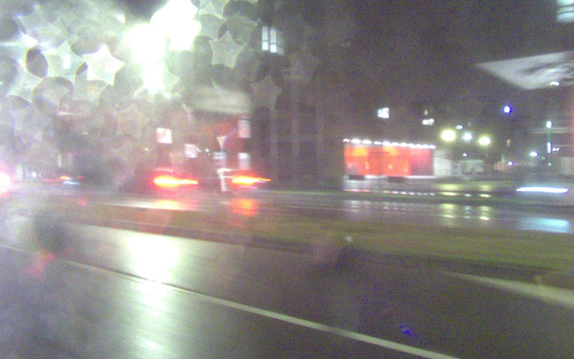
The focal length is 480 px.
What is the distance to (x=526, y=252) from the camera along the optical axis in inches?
280

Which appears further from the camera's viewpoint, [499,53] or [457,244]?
[499,53]

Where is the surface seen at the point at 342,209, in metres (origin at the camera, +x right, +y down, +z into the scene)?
(2.00, 1.05, 17.74)

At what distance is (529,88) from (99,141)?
41605 millimetres

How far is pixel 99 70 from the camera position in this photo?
51.7m

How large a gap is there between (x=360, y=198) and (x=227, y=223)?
1283cm

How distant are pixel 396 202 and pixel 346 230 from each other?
505 inches

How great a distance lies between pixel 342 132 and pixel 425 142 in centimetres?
2553

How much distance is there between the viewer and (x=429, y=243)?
313 inches

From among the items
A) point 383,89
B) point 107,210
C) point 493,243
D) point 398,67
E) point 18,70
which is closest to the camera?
point 493,243

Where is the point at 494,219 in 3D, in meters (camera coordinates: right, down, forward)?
(5.69, 1.05, 13.71)

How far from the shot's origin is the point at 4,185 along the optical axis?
122 feet

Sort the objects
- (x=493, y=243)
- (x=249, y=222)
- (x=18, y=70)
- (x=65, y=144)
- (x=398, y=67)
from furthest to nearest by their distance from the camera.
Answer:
(x=65, y=144)
(x=18, y=70)
(x=398, y=67)
(x=249, y=222)
(x=493, y=243)

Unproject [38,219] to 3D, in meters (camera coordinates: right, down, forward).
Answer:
(-7.18, 1.12, 13.64)

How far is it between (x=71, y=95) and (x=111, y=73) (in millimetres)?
9124

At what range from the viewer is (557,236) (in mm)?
8381

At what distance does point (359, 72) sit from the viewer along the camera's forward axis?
26717 mm

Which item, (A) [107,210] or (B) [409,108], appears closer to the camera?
(A) [107,210]

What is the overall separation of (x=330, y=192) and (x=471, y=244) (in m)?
22.2

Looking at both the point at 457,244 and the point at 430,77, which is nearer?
the point at 457,244

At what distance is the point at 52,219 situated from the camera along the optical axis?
13197 mm

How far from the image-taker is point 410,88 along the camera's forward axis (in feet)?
80.6

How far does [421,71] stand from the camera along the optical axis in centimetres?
2133
